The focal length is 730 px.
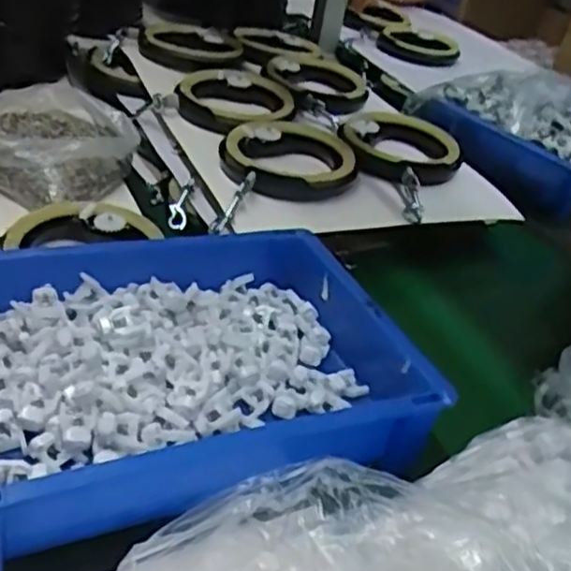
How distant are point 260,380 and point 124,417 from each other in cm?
9.9

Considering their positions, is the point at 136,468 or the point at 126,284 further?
the point at 126,284

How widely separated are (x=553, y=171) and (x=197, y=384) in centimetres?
52.1

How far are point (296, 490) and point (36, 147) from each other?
0.432 metres

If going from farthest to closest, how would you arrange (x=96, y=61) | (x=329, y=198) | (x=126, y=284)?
(x=96, y=61) → (x=329, y=198) → (x=126, y=284)

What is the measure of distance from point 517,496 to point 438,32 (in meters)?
0.958

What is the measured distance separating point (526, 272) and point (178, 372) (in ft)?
1.571

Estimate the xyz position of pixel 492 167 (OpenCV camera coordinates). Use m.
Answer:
(0.251, -0.143, 0.886)

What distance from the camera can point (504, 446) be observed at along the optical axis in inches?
16.48

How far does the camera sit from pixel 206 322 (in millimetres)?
526

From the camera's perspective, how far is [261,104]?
0.793 m

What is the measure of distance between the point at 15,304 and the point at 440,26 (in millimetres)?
949

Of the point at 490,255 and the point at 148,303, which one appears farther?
the point at 490,255

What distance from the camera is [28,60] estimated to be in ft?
2.823

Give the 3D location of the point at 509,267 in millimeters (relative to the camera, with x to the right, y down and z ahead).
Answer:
(242, -20, 792)

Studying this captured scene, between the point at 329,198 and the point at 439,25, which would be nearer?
the point at 329,198

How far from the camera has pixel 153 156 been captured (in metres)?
0.804

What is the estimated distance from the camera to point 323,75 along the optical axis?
908mm

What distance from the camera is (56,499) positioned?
0.350m

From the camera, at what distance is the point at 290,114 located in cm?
78.0

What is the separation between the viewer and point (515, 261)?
0.788 m

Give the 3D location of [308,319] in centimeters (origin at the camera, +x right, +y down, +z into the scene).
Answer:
(1.7, 2.6, 55.9)

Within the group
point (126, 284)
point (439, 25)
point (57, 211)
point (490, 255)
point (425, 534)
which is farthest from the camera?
point (439, 25)
